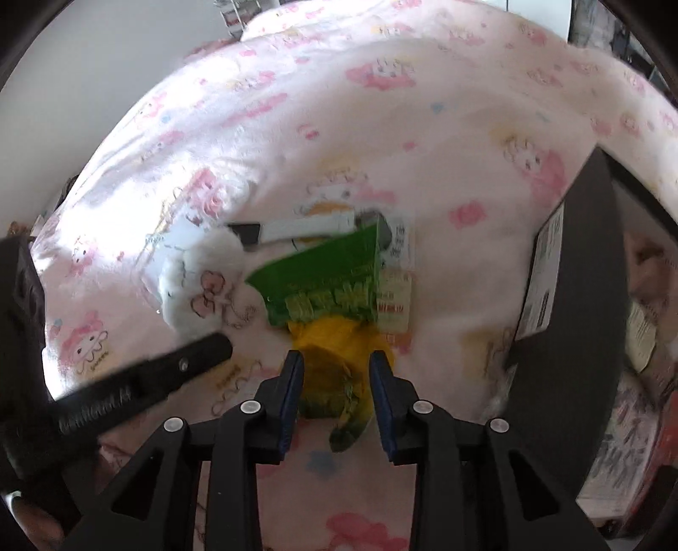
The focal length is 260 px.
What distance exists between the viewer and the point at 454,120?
0.662 feet

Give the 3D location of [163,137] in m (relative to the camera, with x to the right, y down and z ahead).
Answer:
(-0.274, -0.240, 0.297)

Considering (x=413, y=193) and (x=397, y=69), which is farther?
(x=397, y=69)

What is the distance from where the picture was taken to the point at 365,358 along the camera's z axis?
13.2 cm

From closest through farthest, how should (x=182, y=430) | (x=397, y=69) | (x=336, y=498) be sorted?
(x=182, y=430) < (x=336, y=498) < (x=397, y=69)

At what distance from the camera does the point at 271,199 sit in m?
0.210

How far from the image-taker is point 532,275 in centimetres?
14.8

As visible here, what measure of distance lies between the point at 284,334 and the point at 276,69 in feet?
1.470

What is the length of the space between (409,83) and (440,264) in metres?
0.228

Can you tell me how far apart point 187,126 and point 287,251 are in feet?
0.998

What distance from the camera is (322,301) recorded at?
154 mm

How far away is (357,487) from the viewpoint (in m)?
0.126

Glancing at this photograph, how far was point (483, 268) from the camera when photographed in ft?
0.518

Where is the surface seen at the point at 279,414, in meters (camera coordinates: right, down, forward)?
(-0.018, 0.040, 0.074)

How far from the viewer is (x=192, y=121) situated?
0.975 feet

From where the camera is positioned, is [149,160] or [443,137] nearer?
[443,137]

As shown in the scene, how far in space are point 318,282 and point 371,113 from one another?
19.4cm

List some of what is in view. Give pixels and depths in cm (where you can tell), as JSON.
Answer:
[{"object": "black box", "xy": [593, 305]}, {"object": "printed leaflet", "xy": [396, 293], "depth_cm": 16.4}]
